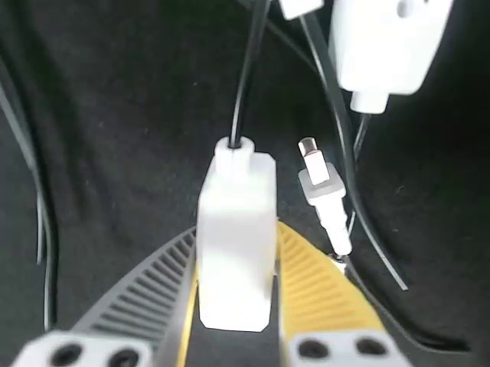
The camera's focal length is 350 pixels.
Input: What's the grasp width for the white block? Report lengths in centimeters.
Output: 2.4
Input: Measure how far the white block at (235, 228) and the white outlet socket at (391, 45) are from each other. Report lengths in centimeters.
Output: 7.2
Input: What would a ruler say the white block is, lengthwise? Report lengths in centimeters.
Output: 5.8
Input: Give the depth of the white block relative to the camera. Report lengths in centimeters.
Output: 10.0
